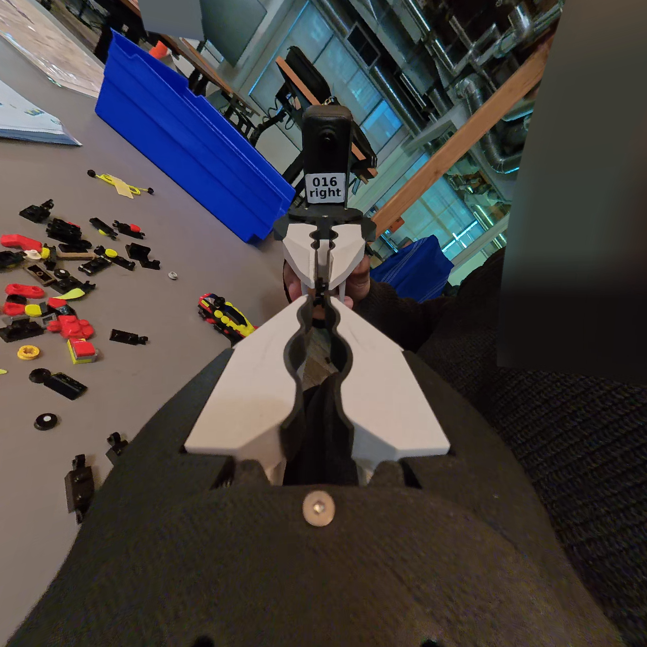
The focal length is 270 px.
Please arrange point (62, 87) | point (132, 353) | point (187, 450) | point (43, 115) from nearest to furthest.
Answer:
point (187, 450) → point (132, 353) → point (43, 115) → point (62, 87)

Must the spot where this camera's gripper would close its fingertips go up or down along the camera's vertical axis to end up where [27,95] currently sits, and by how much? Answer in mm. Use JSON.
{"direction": "up", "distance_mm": 237}

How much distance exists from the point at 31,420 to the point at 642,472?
0.291 m

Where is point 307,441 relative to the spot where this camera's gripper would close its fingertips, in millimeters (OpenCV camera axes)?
(-15, 120, 90)

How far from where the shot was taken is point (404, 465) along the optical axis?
2.44 inches

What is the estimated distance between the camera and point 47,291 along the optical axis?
0.579 ft

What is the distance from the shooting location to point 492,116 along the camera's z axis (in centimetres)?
233.0

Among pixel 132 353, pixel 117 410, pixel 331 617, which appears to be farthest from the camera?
pixel 132 353

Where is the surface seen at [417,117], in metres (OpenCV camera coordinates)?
(1.619, -3.561, 4.699)

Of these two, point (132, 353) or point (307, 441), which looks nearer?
point (132, 353)

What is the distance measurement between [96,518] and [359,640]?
2.01 inches

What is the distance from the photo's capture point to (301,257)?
181mm

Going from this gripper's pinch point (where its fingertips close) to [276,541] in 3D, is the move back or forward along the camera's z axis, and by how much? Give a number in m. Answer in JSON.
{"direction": "back", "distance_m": 0.107}

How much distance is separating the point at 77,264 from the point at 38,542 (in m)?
0.179

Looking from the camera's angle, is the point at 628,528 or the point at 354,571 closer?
the point at 354,571

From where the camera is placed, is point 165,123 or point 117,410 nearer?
point 117,410

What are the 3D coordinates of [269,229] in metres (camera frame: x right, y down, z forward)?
(-0.091, -0.158, 0.456)

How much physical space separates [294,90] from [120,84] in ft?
4.746

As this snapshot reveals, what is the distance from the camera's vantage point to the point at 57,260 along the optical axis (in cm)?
19.7

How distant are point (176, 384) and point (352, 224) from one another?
193 millimetres

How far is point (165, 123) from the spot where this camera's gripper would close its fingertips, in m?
0.419

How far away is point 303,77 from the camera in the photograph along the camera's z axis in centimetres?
140.2

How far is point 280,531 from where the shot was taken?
47mm

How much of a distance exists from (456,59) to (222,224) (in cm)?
462.4

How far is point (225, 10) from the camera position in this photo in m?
4.103

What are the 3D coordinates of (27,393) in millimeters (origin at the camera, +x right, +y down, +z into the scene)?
(-149, 35, 137)

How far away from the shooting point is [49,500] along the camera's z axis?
119 millimetres
